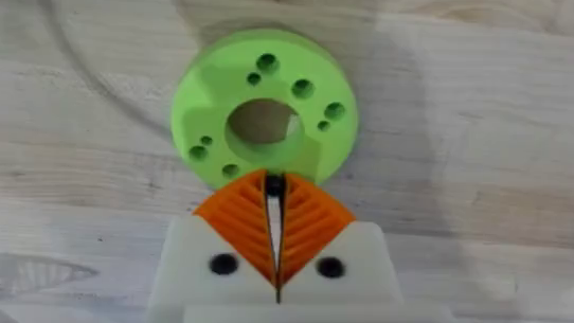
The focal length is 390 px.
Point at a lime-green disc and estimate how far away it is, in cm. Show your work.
Location: (264, 64)
Opposite edges: (172, 110), (355, 103)
Apparent size = sqrt((355 - 172)**2 + (110 - 103)**2) = 183 px
True size ~ 8.4 cm
Distance = focal length * true size / apparent size = 390 * 8.4 / 183 = 17.9 cm
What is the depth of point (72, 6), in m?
0.169
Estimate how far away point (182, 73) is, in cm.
18.8
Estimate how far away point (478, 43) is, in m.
0.182
